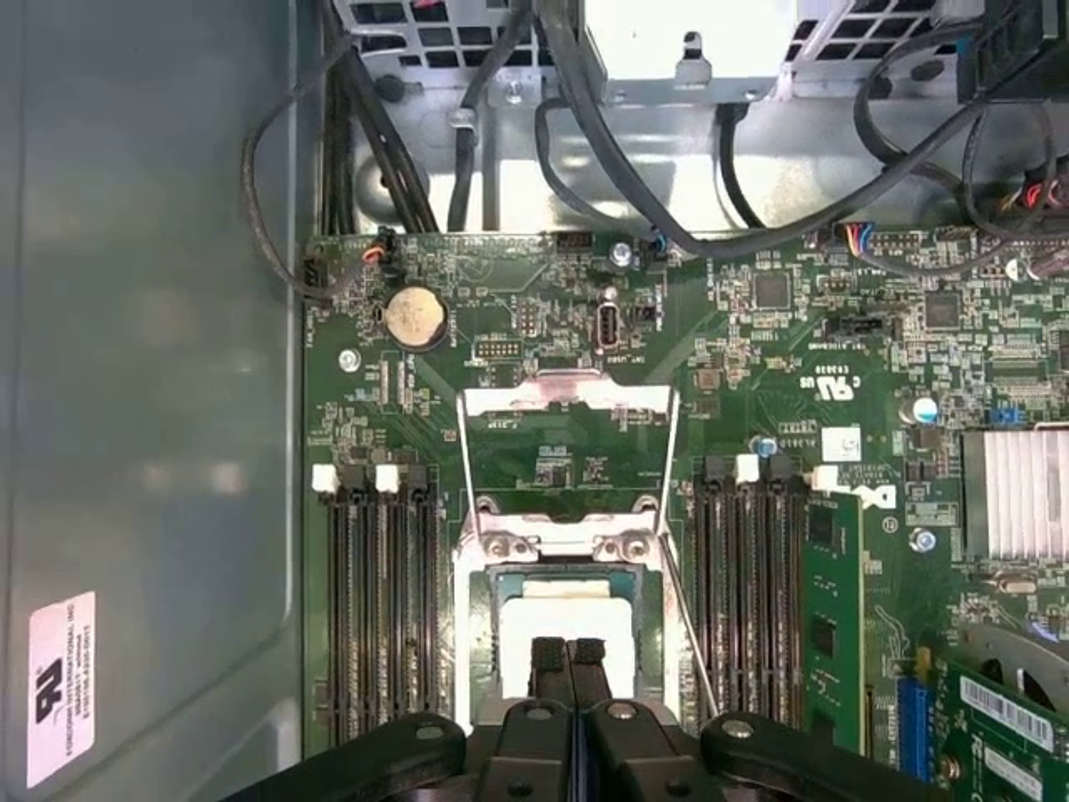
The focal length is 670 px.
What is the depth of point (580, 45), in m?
0.158
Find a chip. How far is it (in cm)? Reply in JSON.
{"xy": [770, 284], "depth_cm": 22.8}
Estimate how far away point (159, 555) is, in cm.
14.8
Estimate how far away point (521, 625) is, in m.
0.217
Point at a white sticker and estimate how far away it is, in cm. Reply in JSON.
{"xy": [60, 702], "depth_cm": 11.8}
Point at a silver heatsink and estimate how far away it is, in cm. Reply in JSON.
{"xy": [1014, 468], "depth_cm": 21.3}
